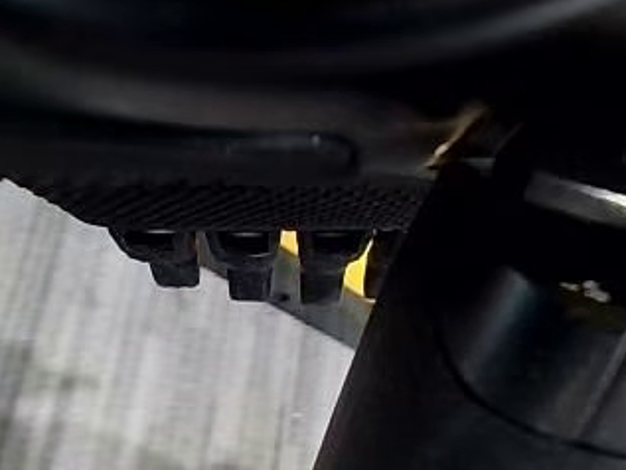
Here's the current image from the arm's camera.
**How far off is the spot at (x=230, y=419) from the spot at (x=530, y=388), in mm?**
631 millimetres

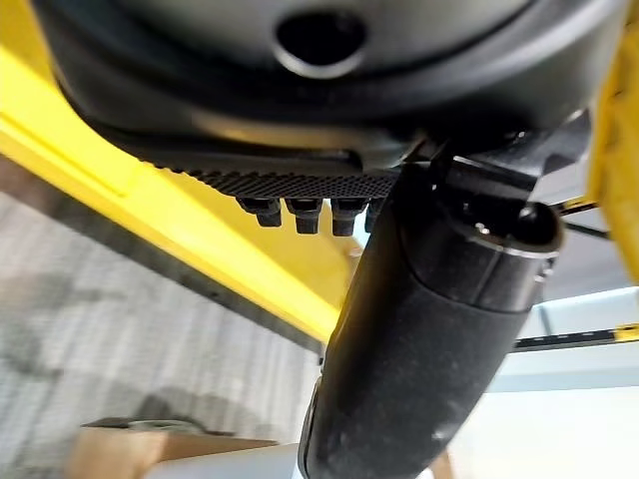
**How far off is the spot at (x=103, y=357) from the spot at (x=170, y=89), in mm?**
636 millimetres

